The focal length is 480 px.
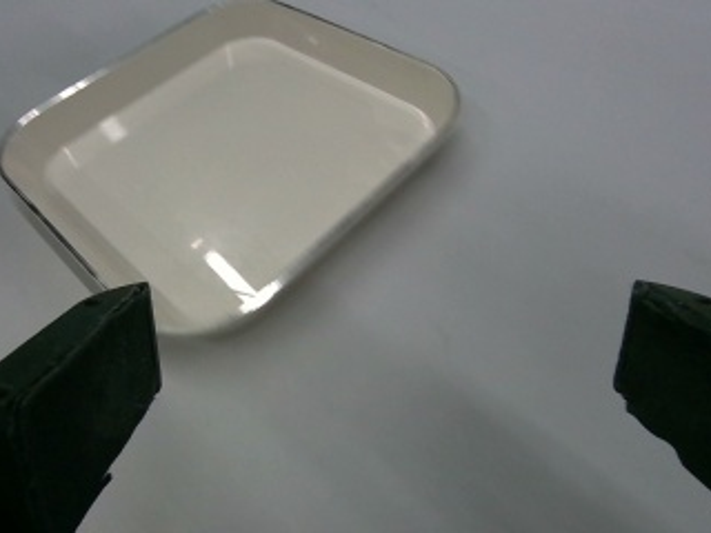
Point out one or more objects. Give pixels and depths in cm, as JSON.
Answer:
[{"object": "tray", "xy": [32, 118], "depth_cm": 20.3}]

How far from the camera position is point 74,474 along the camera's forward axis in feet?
0.215

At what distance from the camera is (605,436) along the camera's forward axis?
0.131 metres

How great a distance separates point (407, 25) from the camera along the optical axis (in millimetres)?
249

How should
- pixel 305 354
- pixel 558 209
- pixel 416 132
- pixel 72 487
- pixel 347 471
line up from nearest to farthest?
pixel 72 487
pixel 347 471
pixel 305 354
pixel 558 209
pixel 416 132

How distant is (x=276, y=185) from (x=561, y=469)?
13.7cm

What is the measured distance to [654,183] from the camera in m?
0.179

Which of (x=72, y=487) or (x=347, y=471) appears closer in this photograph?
(x=72, y=487)

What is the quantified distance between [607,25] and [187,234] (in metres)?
0.219

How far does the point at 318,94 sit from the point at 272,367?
0.132 metres

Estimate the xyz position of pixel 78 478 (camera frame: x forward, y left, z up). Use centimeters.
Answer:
(6.7, 3.9, -3.0)

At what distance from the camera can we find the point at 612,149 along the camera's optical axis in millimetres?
190

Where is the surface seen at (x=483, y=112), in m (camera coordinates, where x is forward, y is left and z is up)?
(0.208, -0.055, 0.066)

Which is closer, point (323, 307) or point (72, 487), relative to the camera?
point (72, 487)

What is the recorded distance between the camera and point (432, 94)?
19.9 cm

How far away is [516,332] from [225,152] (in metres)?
0.138

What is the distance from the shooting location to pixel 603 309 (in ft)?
0.499

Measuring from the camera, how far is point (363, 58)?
0.217m
